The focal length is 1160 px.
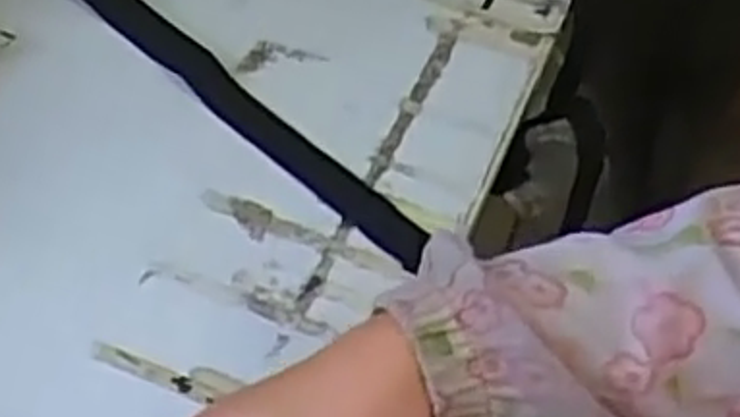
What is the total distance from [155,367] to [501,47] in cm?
29.0

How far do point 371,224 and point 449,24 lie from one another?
0.162 m

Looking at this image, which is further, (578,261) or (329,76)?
(329,76)

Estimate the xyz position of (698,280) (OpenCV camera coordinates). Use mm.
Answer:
(107, 23, 402)

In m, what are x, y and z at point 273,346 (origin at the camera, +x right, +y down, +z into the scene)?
(-0.044, 0.062, 0.531)

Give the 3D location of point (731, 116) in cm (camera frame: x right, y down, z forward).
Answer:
(35.9, -9.4, 120.6)

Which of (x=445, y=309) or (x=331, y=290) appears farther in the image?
(x=331, y=290)

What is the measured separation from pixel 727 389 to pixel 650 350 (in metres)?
0.030

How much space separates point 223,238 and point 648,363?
23.5 centimetres

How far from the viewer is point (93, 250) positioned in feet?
1.792

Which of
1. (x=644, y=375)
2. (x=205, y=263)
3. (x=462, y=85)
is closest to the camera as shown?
(x=644, y=375)

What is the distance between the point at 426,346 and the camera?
392 millimetres

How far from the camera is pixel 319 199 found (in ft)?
1.911

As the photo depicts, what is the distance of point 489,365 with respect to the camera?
394 mm

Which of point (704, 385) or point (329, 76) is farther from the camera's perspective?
point (329, 76)

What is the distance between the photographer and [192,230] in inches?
22.19

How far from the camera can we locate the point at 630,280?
0.402m

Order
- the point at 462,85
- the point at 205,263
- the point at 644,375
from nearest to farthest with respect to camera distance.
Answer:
1. the point at 644,375
2. the point at 205,263
3. the point at 462,85

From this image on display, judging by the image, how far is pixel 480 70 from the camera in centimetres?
66.5

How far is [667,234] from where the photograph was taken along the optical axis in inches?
16.56

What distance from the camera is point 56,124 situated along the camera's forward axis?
1.925 feet

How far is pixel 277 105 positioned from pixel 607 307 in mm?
300
